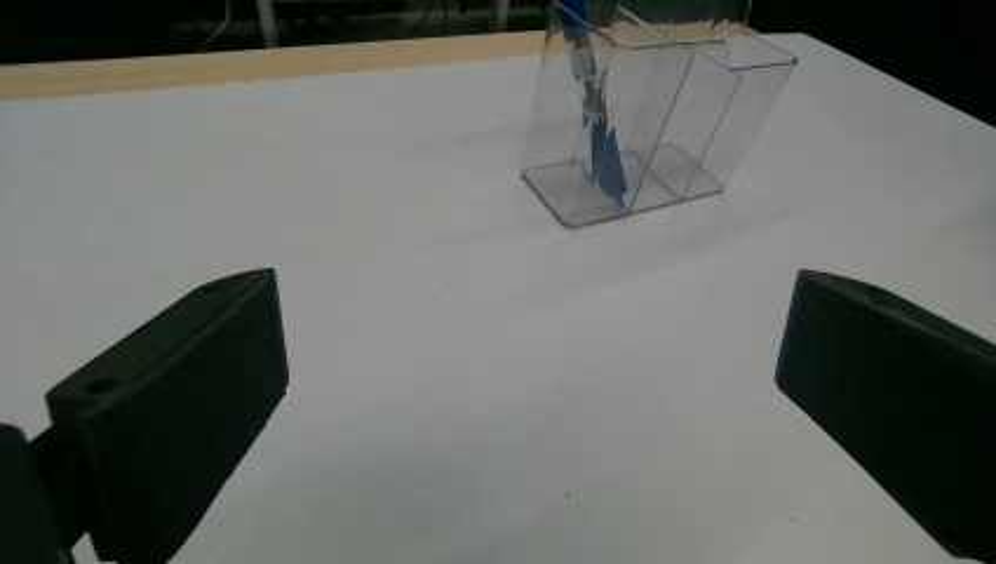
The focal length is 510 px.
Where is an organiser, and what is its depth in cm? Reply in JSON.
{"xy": [658, 116], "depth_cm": 25.0}
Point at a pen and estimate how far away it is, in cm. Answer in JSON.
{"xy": [593, 111], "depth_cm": 23.5}
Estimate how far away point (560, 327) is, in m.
0.235
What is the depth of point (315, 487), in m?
0.173
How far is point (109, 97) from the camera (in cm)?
31.8
